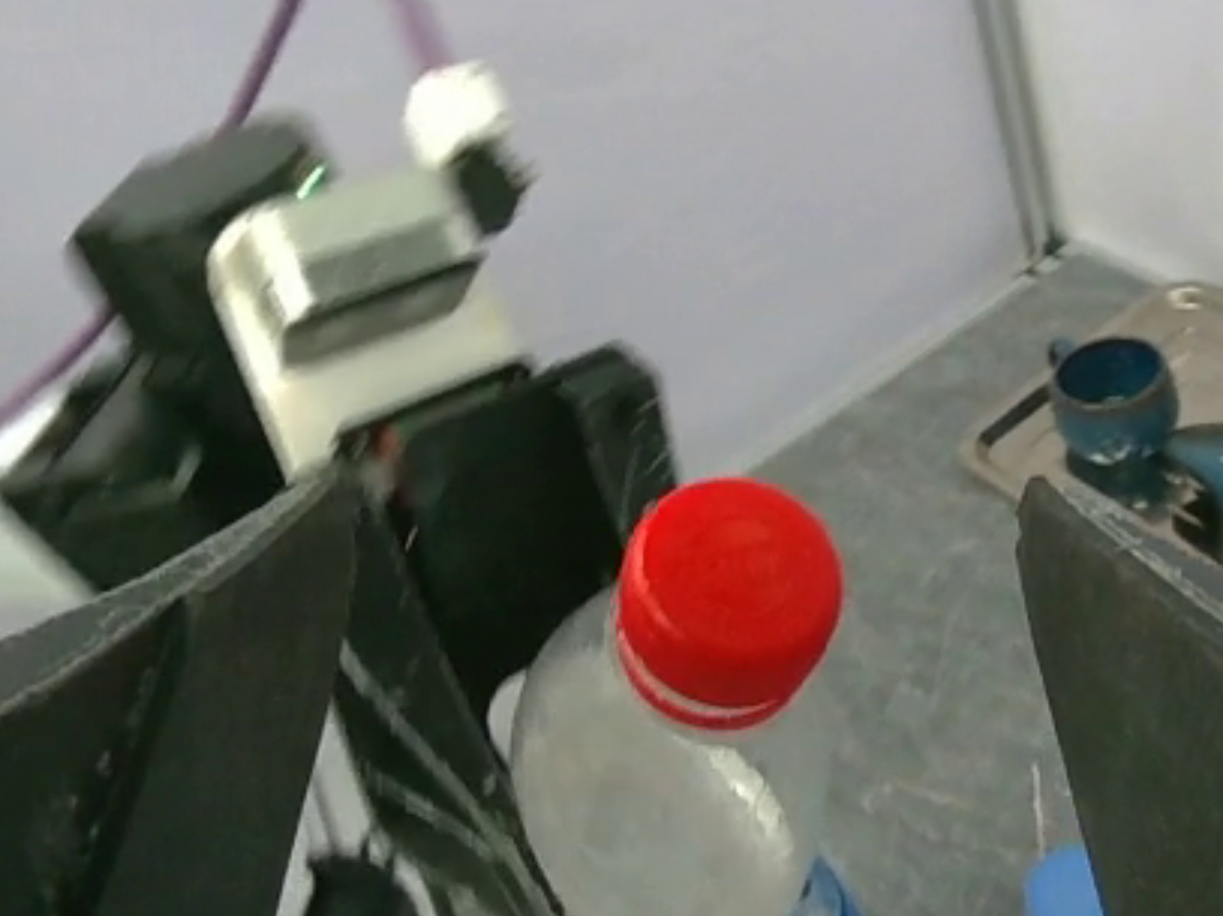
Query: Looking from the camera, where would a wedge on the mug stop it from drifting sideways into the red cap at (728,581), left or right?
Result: left
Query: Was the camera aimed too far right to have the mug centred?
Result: no
